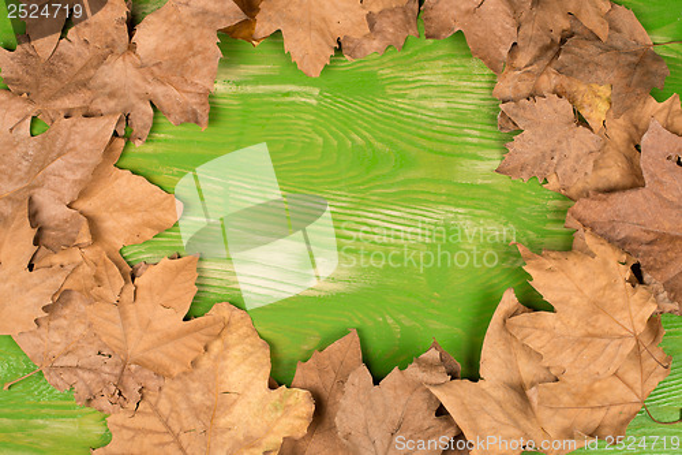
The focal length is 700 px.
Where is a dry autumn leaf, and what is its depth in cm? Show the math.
Pixel: (580, 301)
Opposite edges: (584, 376), (585, 232)
Span in pixels = √((585 - 584)² + (376 - 232)²) = 144 px
Physical span ≈ 10.7 cm
Distance = focal length · physical span / span in pixels = 700 · 10.7 / 144 = 52.0 cm
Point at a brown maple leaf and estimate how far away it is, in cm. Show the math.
Pixel: (83, 357)
Opposite edges: (40, 319), (135, 403)
Span in pixels = √((135 - 40)² + (403 - 319)²) = 127 px
Physical span ≈ 9.8 cm
Distance = focal length · physical span / span in pixels = 700 · 9.8 / 127 = 54.0 cm
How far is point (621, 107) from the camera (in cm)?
53.3
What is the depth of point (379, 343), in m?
0.554
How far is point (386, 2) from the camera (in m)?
0.525
